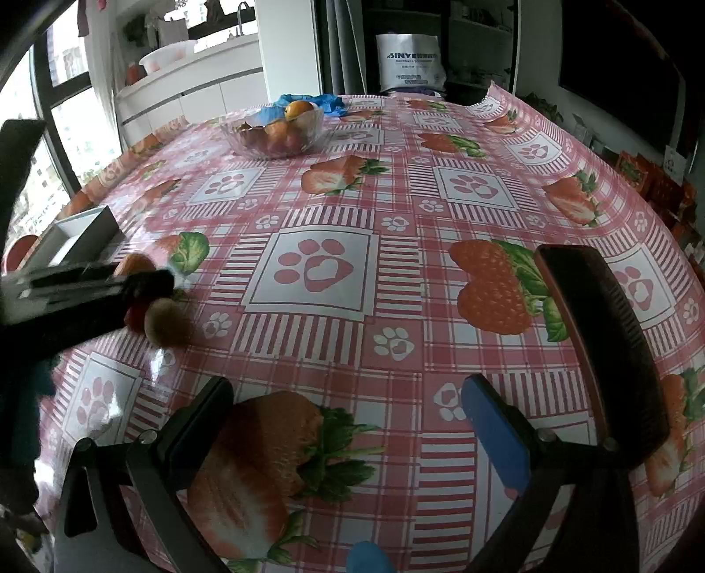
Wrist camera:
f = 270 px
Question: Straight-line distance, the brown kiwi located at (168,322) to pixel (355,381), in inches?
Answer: Just about 4.3 in.

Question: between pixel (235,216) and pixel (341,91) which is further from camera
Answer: I think pixel (341,91).

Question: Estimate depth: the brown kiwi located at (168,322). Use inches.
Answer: Somewhere near 5.1 in.

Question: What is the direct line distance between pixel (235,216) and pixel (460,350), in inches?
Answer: About 7.9 in.

